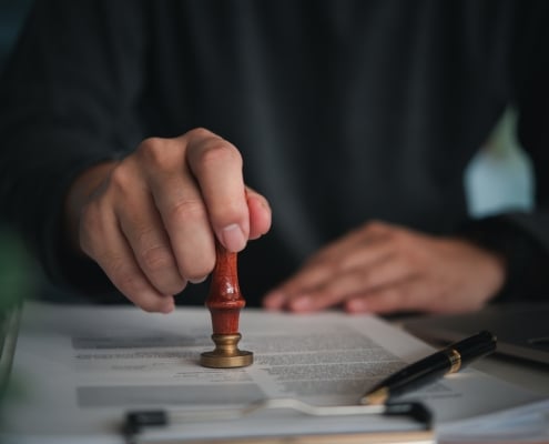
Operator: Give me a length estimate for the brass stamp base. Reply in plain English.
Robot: Roughly 1.0 inches at its longest.
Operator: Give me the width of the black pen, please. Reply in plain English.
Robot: Around 0.4 inches, I'd say.
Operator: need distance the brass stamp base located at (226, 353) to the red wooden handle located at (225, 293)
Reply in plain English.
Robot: About 1.2 inches apart.
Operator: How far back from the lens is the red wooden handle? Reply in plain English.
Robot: The depth is 22.0 inches.
